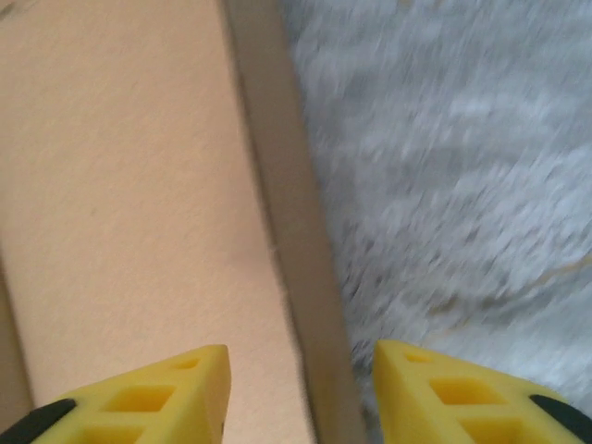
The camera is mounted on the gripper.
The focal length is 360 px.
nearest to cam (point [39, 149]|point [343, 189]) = Point [343, 189].
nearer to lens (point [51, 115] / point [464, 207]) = Point [464, 207].
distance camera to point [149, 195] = 14.4 cm.
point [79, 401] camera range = 6.4 cm.
